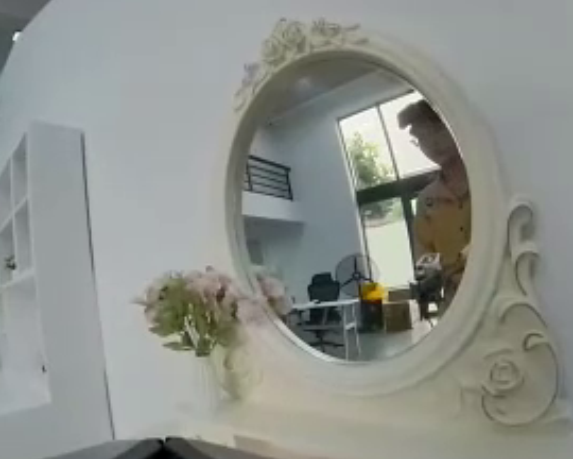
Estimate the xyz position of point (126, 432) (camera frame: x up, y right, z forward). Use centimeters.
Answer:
(-77.6, -56.2, 95.3)

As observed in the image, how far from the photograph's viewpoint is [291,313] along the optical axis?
0.658m

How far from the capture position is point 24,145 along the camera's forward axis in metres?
1.035

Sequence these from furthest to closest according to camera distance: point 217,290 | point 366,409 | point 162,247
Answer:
point 162,247 → point 217,290 → point 366,409

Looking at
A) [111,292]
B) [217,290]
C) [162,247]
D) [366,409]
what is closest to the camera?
[366,409]

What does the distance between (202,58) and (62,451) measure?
1.403 m

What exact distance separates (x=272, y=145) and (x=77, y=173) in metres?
0.931

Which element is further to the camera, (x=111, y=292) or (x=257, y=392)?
(x=111, y=292)

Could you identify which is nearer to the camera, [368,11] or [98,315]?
[368,11]

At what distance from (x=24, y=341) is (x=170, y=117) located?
4.541ft

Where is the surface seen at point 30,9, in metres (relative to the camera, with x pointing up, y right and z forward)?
(2.814, -2.687, 2.674)

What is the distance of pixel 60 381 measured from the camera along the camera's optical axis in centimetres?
86.2

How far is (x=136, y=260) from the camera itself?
93.6 centimetres

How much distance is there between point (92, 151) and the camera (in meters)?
1.143

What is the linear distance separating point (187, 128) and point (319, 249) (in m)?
0.483

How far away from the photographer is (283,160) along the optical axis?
2.264 feet

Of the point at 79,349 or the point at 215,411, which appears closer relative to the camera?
the point at 215,411

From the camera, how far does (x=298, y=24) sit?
59.8 centimetres

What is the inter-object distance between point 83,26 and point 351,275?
167.5 cm

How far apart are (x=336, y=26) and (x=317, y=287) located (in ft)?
1.571

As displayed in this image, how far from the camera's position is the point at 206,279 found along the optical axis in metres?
0.617

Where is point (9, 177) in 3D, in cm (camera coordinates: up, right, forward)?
(31.4, -129.2, 116.3)

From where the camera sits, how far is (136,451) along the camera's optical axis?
7.6cm
